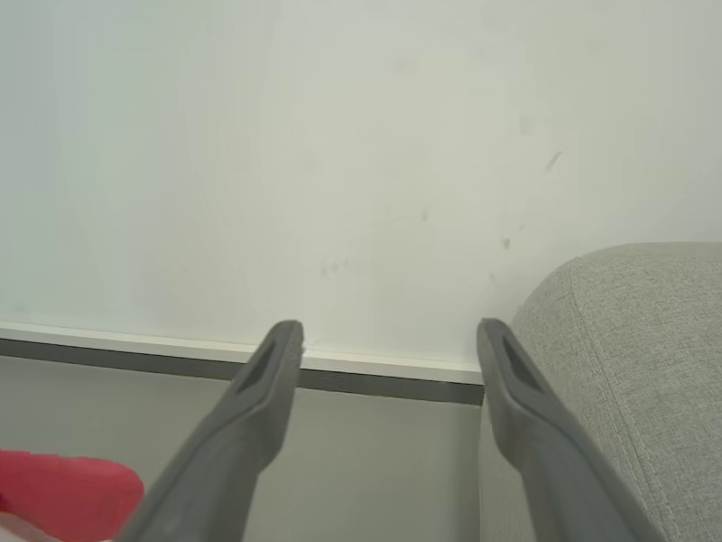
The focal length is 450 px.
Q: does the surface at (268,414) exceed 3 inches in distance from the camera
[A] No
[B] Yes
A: [B] Yes
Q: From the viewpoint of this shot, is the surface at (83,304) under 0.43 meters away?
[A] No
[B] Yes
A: [A] No
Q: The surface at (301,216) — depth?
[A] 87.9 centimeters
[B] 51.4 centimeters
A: [B] 51.4 centimeters
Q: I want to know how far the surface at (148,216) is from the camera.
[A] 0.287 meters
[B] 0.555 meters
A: [B] 0.555 meters
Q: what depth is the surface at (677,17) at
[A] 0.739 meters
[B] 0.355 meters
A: [B] 0.355 meters
